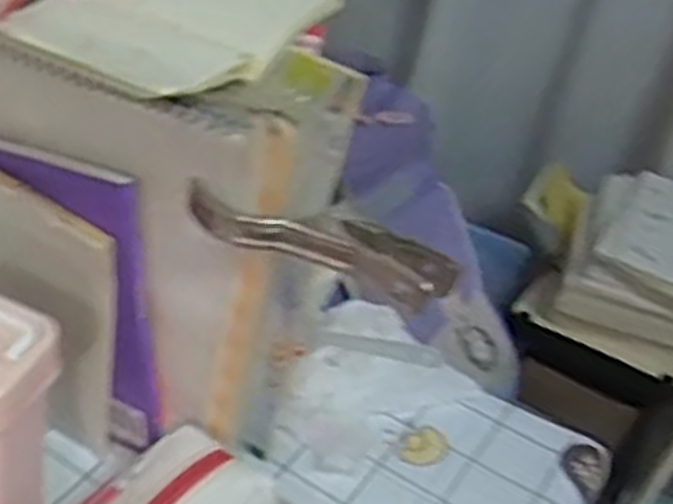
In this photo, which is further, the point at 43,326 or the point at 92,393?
the point at 92,393

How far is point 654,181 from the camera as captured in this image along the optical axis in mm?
1307

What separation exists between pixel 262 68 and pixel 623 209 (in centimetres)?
82.6

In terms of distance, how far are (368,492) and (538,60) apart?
43.81 inches

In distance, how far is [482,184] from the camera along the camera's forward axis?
6.372 feet

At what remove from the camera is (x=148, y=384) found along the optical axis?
0.586 meters

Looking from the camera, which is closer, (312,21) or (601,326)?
(312,21)

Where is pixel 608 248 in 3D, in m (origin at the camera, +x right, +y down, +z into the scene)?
(0.299, 0.000, 1.178)

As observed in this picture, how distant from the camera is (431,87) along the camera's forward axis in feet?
5.691

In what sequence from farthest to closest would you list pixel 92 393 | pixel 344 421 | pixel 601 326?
pixel 601 326, pixel 344 421, pixel 92 393

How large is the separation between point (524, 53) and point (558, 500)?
1056 mm

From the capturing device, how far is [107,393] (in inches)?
23.92

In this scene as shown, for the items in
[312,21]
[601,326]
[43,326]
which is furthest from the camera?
[601,326]

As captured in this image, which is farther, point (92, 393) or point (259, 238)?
point (92, 393)

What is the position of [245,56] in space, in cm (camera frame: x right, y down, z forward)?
(-4.8, -10.0, 50.1)

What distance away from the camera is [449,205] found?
3.747 feet

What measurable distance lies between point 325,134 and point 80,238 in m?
0.147

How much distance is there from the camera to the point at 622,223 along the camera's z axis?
1213mm

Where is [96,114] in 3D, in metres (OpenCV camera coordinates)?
(-0.131, -0.076, 0.518)

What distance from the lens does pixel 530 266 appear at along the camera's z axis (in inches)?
55.77

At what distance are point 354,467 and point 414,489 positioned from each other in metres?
0.044

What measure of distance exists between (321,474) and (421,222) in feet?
1.611

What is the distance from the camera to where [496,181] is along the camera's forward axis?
1.948 metres
